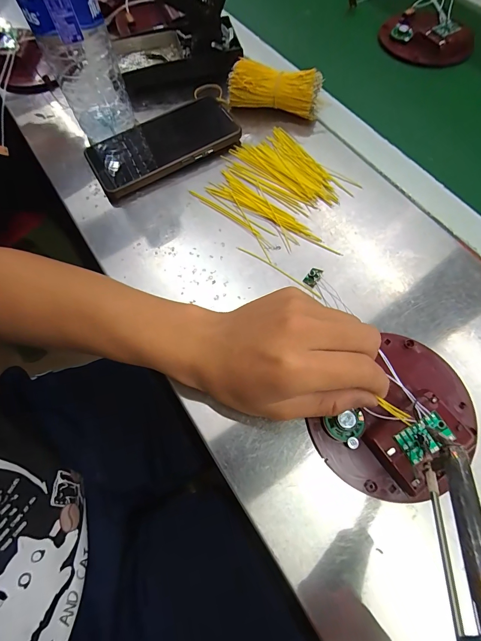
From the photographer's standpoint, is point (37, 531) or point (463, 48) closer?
point (37, 531)

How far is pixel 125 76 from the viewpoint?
1.273 ft

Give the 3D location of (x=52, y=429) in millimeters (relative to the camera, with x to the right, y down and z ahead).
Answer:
(-205, 119, 345)

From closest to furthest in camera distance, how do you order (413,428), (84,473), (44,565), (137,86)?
(413,428)
(44,565)
(84,473)
(137,86)

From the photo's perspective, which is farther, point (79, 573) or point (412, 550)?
point (412, 550)

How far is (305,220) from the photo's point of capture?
317mm

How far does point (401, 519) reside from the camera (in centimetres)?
35.2

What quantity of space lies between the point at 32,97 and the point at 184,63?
0.725 feet

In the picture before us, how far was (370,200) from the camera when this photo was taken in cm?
32.8

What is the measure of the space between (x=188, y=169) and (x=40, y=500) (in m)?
0.362

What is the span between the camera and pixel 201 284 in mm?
296

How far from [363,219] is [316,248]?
6.1 centimetres

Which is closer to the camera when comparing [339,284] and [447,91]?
[339,284]

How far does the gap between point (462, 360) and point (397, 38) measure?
431 mm

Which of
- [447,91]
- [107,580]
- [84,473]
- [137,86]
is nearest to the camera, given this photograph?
[107,580]

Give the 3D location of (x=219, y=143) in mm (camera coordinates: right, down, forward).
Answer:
(-22, -192, 347)

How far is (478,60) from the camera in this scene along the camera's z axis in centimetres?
53.6

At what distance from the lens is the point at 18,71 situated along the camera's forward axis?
45.3 cm

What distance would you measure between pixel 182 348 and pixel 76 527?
0.219 metres

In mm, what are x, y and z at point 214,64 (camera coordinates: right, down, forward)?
(-30, -306, 384)

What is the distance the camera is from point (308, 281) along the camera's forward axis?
0.288m

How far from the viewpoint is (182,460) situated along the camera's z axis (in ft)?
1.300

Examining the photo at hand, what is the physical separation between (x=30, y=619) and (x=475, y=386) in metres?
0.406
